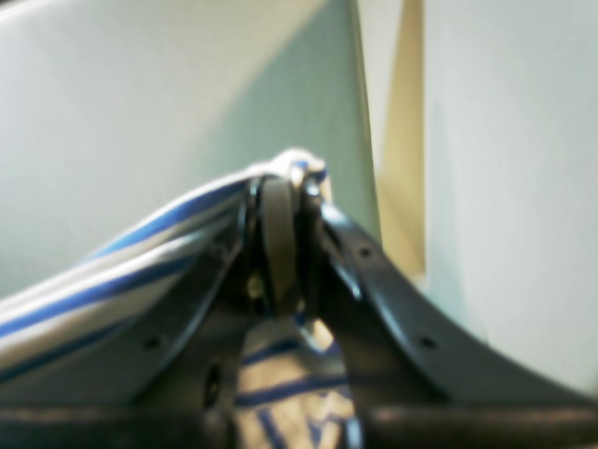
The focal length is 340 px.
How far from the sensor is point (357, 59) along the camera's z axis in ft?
1.001

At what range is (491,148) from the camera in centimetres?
25.3

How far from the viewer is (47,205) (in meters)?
0.378

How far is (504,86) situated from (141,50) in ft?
0.951

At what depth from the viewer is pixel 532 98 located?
0.655 ft

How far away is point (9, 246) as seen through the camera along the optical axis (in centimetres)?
40.7

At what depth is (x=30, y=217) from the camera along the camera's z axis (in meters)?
0.386

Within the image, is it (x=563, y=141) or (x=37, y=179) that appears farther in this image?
(x=37, y=179)

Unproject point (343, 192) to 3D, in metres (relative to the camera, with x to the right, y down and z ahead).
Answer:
(0.050, -0.036, 0.385)

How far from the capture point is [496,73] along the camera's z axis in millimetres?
228

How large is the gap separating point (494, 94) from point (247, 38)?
0.661ft

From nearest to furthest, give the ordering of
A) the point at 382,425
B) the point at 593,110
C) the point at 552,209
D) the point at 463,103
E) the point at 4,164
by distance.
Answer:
the point at 382,425 < the point at 593,110 < the point at 552,209 < the point at 463,103 < the point at 4,164

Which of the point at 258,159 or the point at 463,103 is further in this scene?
the point at 258,159

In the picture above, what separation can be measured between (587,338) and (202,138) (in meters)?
0.339

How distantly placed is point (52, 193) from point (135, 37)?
0.650 ft

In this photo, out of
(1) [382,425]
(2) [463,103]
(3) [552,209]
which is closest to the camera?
(1) [382,425]

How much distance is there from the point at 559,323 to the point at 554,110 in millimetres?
137

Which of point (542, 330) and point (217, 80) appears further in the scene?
point (217, 80)

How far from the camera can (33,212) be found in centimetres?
38.3

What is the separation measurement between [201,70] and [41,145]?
188 millimetres

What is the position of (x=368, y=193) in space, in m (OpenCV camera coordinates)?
(0.079, -0.036, 0.390)

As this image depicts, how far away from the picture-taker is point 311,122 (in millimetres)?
336

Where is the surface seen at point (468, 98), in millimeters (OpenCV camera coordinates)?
(132, -99, 269)
